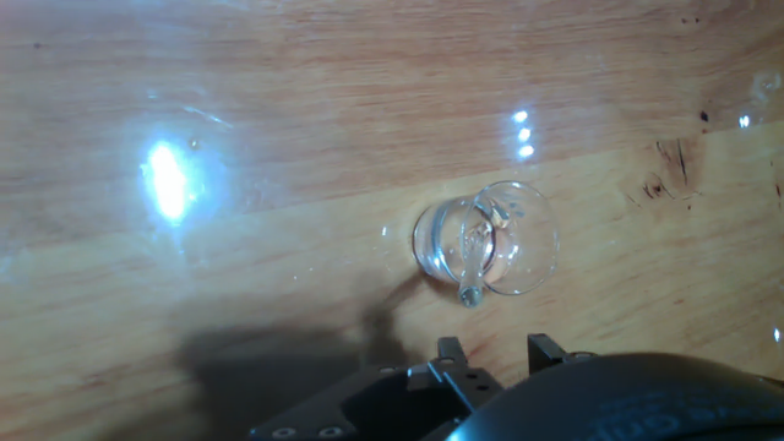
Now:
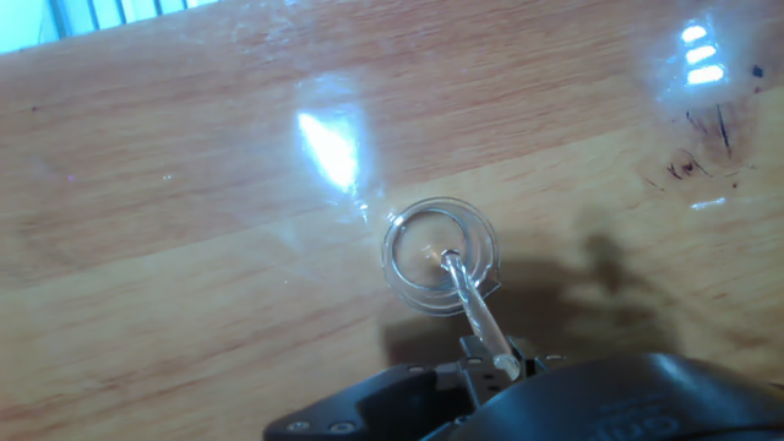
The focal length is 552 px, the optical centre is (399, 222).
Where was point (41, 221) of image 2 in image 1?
[28, 178]
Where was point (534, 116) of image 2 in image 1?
[544, 130]
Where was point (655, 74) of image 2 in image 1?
[635, 107]
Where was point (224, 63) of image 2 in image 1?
[266, 34]
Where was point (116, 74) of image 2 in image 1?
[144, 25]
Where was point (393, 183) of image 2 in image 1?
[423, 177]
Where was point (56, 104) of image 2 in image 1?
[66, 46]
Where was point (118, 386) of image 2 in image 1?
[105, 381]
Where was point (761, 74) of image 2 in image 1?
[706, 118]
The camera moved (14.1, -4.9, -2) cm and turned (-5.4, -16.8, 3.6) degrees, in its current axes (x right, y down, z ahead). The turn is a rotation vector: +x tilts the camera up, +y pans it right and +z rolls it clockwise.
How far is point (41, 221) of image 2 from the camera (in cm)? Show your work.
Same point in image 1: (28, 178)
Lens distortion: small
Without the rotation = (28, 178) rotated by (5.4, 16.8, -3.6) degrees = (224, 150)
Shift in x = 224 − 41 = 183 px
Pixels from centre = 224 − 399 = -175 px
Depth = (focal length × move right − pixels from centre × move ahead) ÷ shift = (552 × 14.1 − (-175) × (-2)) ÷ 183 = (7783.2 − 350) ÷ 183 = 7433.2 ÷ 183 = 40.6 cm
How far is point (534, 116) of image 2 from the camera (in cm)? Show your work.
Same point in image 1: (544, 130)
Lens distortion: small
Without the rotation = (544, 130) rotated by (5.4, 16.8, -3.6) degrees = (734, 43)
Shift in x = 734 − 534 = 200 px
Pixels from centre = 734 − 399 = 335 px
Depth = (focal length × move right − pixels from centre × move ahead) ÷ shift = (552 × 14.1 − 335 × (-2)) ÷ 200 = (7783.2 − (-670)) ÷ 200 = 8453.2 ÷ 200 = 42.3 cm
